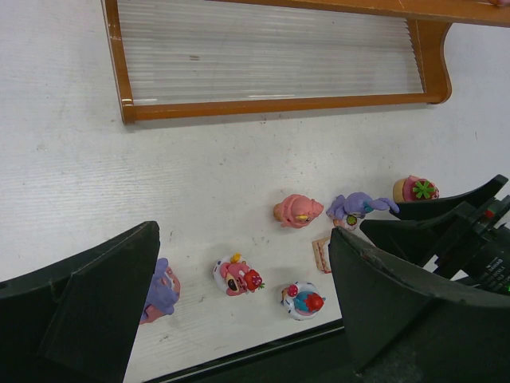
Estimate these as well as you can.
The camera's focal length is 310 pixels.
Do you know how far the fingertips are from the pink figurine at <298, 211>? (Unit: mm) 188 mm, roughly.
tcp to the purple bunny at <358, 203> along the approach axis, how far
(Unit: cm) 15.2 cm along the approach axis.
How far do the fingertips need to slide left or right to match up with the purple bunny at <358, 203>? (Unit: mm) It's 130 mm to the right.
